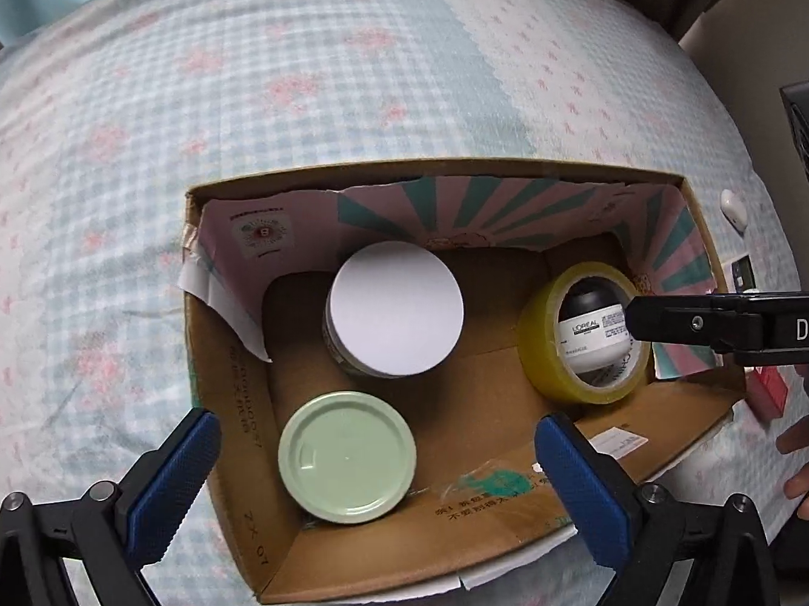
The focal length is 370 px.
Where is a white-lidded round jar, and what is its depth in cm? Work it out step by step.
Pixel: (396, 316)
Opposite edges: (326, 301), (463, 319)
Apparent span = √((463 - 326)² + (319 - 301)²) = 138 px
Actual span ≈ 6.7 cm
Distance = focal length · actual span / apparent span = 370 · 6.7 / 138 = 18.0 cm
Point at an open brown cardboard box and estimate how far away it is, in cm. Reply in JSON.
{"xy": [440, 397], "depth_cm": 22.6}
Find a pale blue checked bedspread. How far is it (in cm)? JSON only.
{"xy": [137, 179], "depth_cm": 23.8}
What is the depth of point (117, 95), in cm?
25.5
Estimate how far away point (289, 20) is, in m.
0.298
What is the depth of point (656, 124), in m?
0.336
